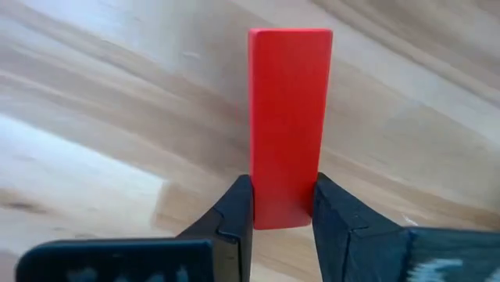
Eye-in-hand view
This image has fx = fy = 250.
- What is the true length of the red bar block, not its size in pixels in cm?
= 7.0
- The red bar block: how wide in cm?
= 2.4
- Looking at this photo, what's the depth of the red bar block in cm?
= 7.6
